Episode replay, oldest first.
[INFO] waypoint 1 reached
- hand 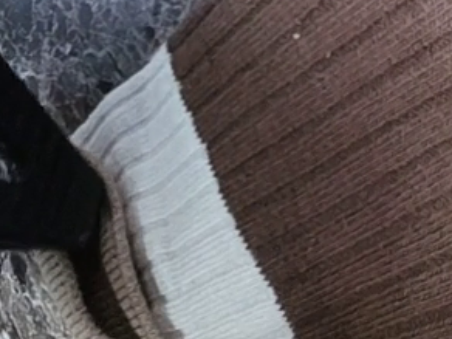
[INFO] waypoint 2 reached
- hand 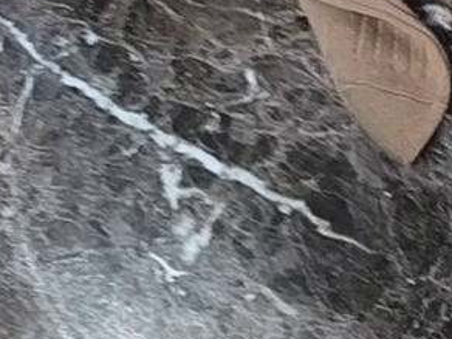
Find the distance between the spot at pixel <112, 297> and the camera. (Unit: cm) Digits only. 21.7
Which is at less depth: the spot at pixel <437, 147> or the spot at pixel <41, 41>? spot at pixel <437, 147>
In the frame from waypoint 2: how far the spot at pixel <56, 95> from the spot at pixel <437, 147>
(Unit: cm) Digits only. 18.4
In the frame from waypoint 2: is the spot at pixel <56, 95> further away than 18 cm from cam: Yes.
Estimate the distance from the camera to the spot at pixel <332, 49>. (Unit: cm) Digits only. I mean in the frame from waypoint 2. 20.4
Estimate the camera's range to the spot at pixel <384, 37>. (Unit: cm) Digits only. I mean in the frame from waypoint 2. 19.5
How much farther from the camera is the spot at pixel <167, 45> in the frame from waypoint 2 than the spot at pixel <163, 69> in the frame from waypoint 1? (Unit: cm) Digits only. 14.9
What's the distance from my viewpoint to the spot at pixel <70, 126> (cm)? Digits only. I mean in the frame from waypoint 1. 12.1
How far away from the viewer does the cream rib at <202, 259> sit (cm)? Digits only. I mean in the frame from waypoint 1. 8.9
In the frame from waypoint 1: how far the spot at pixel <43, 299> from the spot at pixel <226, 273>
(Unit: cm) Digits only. 6.8
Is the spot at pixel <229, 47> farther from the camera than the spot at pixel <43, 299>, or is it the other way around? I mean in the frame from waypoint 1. spot at pixel <43, 299>
